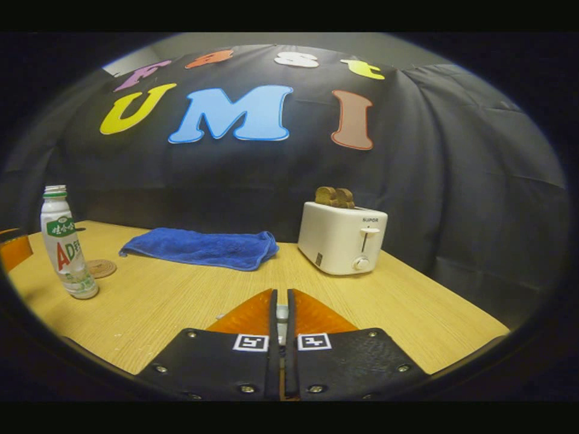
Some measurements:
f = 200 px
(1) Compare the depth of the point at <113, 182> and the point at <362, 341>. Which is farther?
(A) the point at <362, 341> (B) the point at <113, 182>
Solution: B
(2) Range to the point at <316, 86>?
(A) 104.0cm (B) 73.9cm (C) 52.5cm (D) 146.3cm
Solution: C
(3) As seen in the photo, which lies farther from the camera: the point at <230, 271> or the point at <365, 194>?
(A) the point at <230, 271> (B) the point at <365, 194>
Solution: B
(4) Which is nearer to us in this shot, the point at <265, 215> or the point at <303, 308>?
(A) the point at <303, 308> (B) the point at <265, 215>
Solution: A
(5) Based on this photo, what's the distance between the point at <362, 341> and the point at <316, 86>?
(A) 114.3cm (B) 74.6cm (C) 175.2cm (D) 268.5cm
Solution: B
